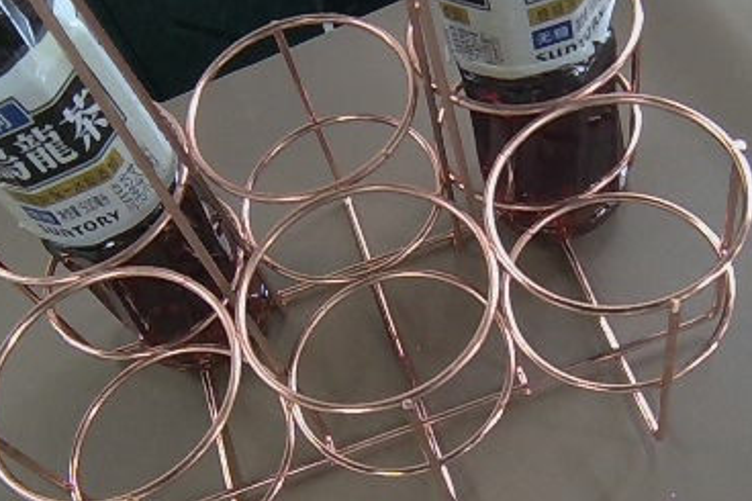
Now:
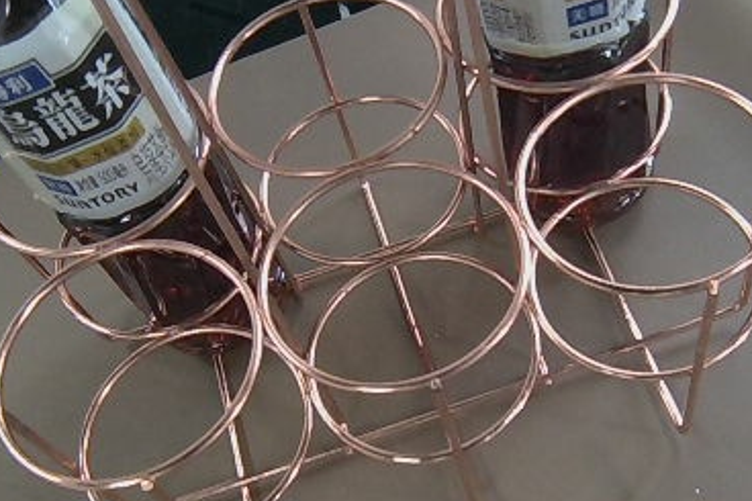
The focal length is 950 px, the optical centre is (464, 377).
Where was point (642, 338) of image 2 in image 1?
[618, 347]
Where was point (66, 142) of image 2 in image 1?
[47, 174]
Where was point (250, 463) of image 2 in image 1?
[238, 474]
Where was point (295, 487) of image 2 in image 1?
[280, 499]
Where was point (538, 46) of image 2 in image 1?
[506, 68]
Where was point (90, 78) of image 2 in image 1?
[68, 114]
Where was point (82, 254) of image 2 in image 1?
[66, 282]
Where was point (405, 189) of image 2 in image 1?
[387, 202]
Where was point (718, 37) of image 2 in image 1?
[692, 44]
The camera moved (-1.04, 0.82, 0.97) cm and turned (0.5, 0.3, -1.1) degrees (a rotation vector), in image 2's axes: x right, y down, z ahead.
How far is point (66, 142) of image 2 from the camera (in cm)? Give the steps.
Match in image 1: (47, 174)
Lens distortion: small
Corrected for the turn = (47, 174) rotated by (-0.5, -0.3, 1.1) degrees = (46, 174)
Shift in y = 174 - 142 = 32 px
Pixels from centre = 174 - 377 = -203 px
Depth = (focal length * move down - pixels from centre * move ahead) / shift = (950 * 0.82 - (-203) * 0.97) / 32 = (779 - (-196.91)) / 32 = 975.91 / 32 = 30.5 cm
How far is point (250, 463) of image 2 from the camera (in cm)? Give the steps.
Match in image 1: (238, 474)
Lens distortion: small
Corrected for the turn = (238, 474) rotated by (-0.5, -0.3, 1.1) degrees = (231, 478)
Shift in x = 231 - 250 = -19 px
Pixels from centre = 231 - 464 = -233 px
Depth = (focal length * move right - pixels from centre * move ahead) / shift = (950 * (-1.04) - (-233) * 0.97) / (-19) = (-988 - (-226.01)) / (-19) = -761.99 / (-19) = 40.1 cm
